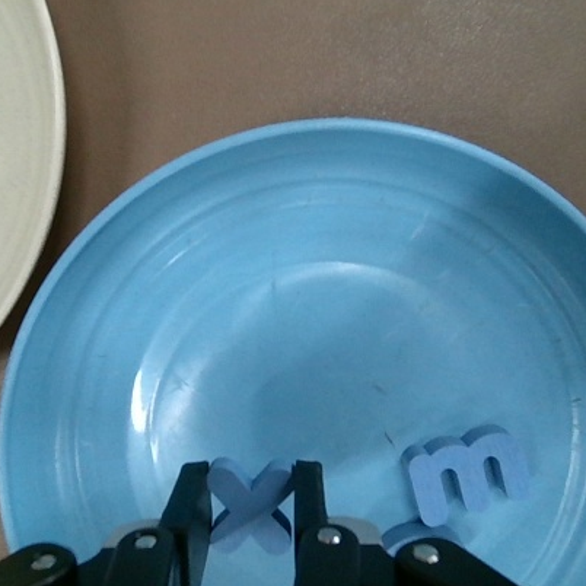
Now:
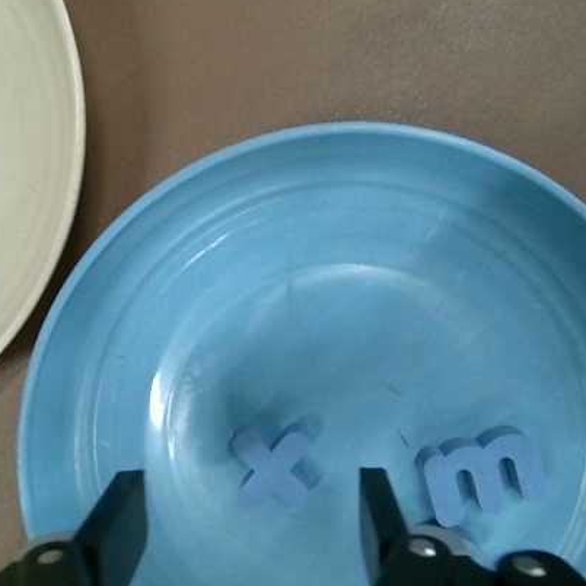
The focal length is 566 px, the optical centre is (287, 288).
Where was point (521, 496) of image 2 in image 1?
[505, 495]
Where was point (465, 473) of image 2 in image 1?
[450, 472]
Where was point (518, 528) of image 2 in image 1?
[502, 527]
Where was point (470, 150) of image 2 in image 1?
[454, 148]
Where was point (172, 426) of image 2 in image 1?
[155, 426]
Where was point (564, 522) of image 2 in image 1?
[549, 521]
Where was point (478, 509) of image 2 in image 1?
[463, 508]
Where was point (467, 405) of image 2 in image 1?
[452, 404]
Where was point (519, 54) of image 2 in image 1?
[505, 51]
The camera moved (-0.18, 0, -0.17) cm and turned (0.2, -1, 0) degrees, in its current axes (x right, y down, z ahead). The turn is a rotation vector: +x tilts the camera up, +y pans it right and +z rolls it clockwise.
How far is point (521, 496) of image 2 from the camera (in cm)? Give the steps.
In image 1: (505, 495)
Lens distortion: small
With the camera's turn undone = (505, 495) rotated by (-0.2, 1, 0) degrees = (517, 499)
Shift in x = 517 - 521 = -4 px, too small to triangulate
Estimated depth ≈ 18.0 cm
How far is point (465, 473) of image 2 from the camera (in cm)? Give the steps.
In image 1: (450, 472)
Lens distortion: small
With the camera's turn undone = (450, 472) rotated by (-0.2, 1, 0) degrees = (461, 475)
Shift in x = 461 - 465 = -4 px, too small to triangulate
Estimated depth ≈ 17.7 cm
